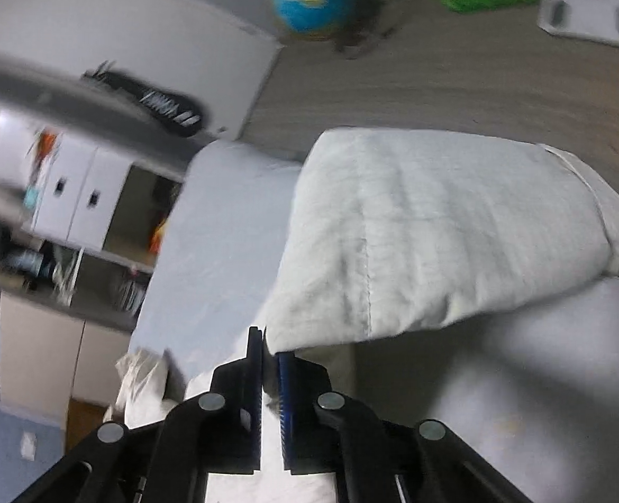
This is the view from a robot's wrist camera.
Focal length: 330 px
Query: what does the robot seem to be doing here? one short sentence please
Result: it seems to be handling or folding a piece of pale cloth.
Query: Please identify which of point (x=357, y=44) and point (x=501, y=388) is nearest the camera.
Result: point (x=501, y=388)
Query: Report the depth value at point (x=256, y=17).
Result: 162.3 cm
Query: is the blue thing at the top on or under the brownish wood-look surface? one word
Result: on
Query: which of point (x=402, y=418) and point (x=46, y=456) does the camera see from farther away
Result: point (x=46, y=456)
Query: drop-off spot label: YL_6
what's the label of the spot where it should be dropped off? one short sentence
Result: it should go to the spot labelled YL_6.
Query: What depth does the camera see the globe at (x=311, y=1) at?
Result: 90.7 cm
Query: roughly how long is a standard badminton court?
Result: about 13.4 metres
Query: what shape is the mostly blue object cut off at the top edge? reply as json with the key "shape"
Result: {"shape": "round"}
